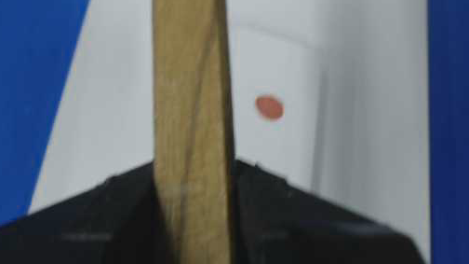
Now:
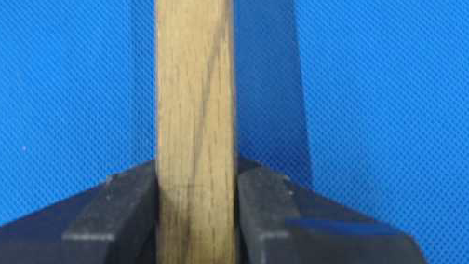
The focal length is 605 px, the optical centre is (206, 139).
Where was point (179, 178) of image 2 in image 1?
moved
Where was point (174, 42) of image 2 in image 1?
moved
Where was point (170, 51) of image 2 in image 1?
moved
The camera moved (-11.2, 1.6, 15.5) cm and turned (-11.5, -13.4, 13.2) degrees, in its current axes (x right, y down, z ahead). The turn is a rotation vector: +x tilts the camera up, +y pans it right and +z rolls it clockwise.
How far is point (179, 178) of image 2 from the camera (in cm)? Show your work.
Same point in image 1: it moved, so can't triangulate
Depth ≈ 12.0 cm
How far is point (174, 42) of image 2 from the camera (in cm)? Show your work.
Same point in image 1: it moved, so can't triangulate
Depth ≈ 12.3 cm
